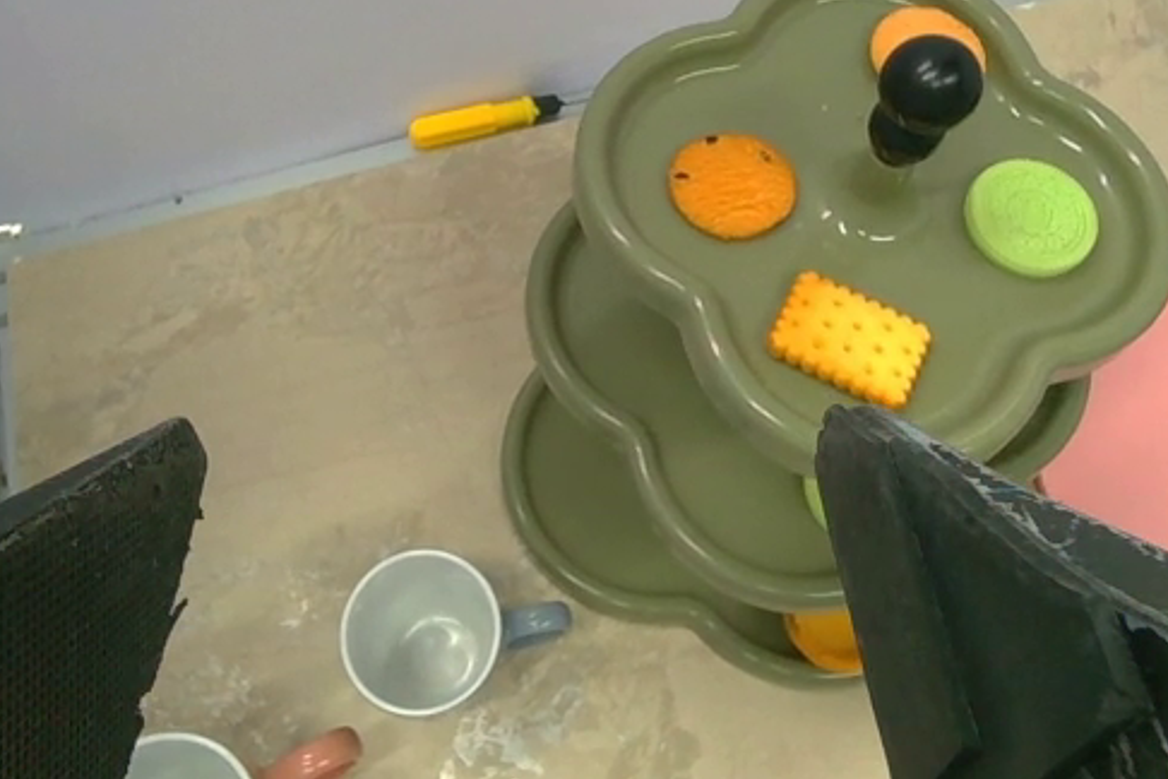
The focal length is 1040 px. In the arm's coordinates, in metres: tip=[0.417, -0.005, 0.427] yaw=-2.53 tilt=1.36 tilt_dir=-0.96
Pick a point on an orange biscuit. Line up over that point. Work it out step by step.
Orange biscuit: pixel (731, 174)
Where the gripper would land: (560, 735)
Error right in the picture ≈ 0.060 m
Error up in the picture ≈ 0.151 m
Picture right, in the arm's axes = (cos(yaw), sin(yaw)) = (cos(-2.53), sin(-2.53)) = (-0.819, -0.574)
Picture up, in the arm's axes = (-sin(yaw), cos(yaw)) = (0.574, -0.819)
Move = error right · picture right + error up · picture up = 0.060 · (-0.819, -0.574) + 0.151 · (0.574, -0.819) = (0.038, -0.158) m
New position = tip + move = (0.417, -0.005) + (0.038, -0.158) = (0.455, -0.163) m
Length of the move = √(0.038² + (-0.158)²) = 0.163 m
Already lined up (within 0.02 m)? 0.163 ≥ 0.02, so no
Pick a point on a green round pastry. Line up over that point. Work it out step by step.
Green round pastry: pixel (1027, 210)
Where the gripper would land: (560, 735)
Error right in the picture ≈ 0.162 m
Error up in the picture ≈ 0.138 m
Picture right, in the arm's axes = (cos(yaw), sin(yaw)) = (cos(-2.53), sin(-2.53)) = (-0.819, -0.574)
Picture up, in the arm's axes = (-sin(yaw), cos(yaw)) = (0.574, -0.819)
Move = error right · picture right + error up · picture up = 0.162 · (-0.819, -0.574) + 0.138 · (0.574, -0.819) = (-0.053, -0.206) m
New position = tip + move = (0.417, -0.005) + (-0.053, -0.206) = (0.364, -0.211) m
Length of the move = √((-0.053)² + (-0.206)²) = 0.213 m
Already lined up (within 0.02 m)? 0.213 ≥ 0.02, so no
